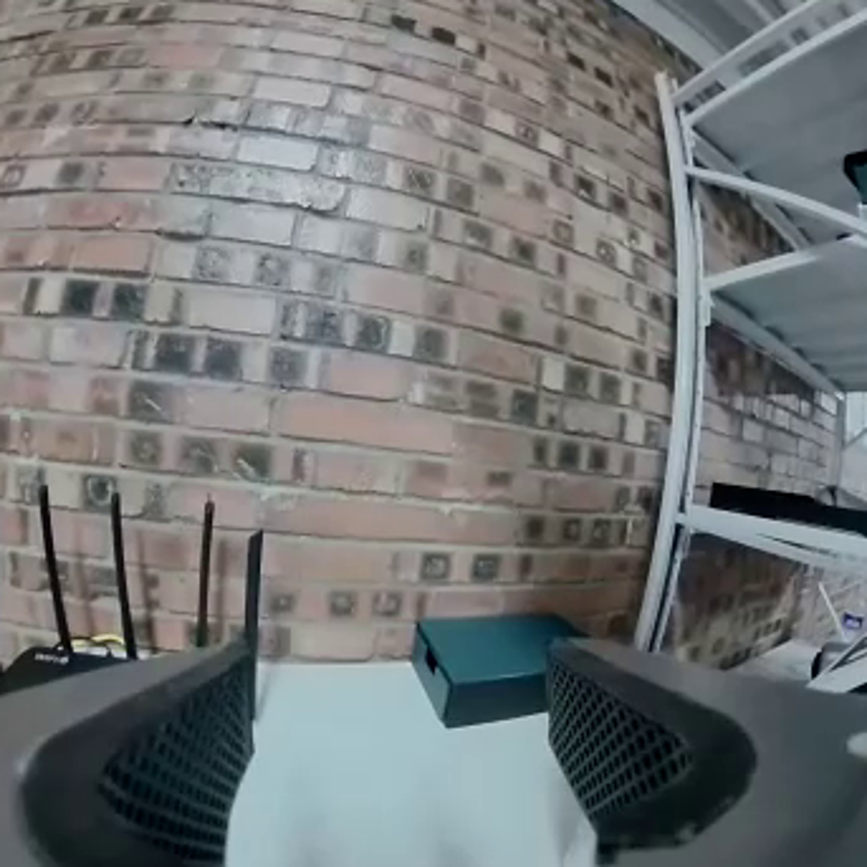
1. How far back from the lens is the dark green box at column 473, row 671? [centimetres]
39.4cm
